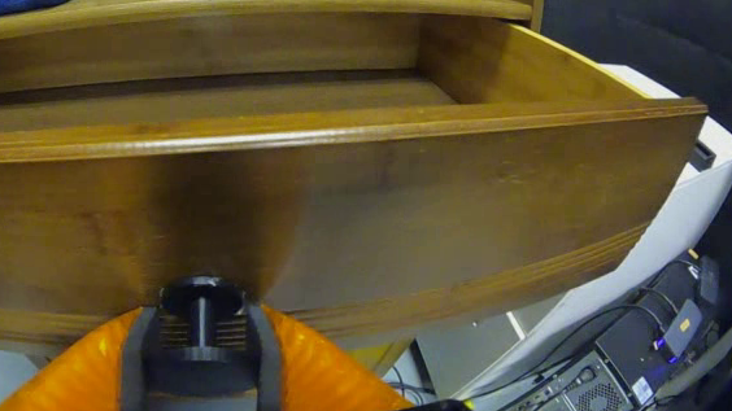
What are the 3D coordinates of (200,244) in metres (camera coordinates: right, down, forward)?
(-0.054, 0.016, 0.133)

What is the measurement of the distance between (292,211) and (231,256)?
2.9cm

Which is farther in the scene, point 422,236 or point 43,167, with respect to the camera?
point 422,236

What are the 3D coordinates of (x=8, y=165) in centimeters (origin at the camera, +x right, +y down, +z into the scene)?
(-10.4, -1.1, 9.3)

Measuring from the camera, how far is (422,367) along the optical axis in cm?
80.4

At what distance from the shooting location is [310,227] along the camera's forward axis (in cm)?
14.3

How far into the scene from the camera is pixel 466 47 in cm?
37.8

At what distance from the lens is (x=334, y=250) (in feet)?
0.504

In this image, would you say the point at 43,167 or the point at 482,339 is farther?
the point at 482,339

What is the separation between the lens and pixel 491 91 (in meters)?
0.364

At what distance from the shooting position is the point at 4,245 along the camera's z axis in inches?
4.29

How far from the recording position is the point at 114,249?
124mm

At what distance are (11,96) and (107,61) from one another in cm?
12.1

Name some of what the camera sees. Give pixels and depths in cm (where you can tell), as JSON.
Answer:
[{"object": "countertop", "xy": [269, 0], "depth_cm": 23.6}, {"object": "drawer", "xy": [204, 222], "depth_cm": 12.8}, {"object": "small dark knob", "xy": [201, 301]}]

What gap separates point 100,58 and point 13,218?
328 millimetres

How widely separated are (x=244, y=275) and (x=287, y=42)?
0.332 m

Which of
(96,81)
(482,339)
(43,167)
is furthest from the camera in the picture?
(482,339)

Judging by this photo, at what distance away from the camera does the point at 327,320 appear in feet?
0.568
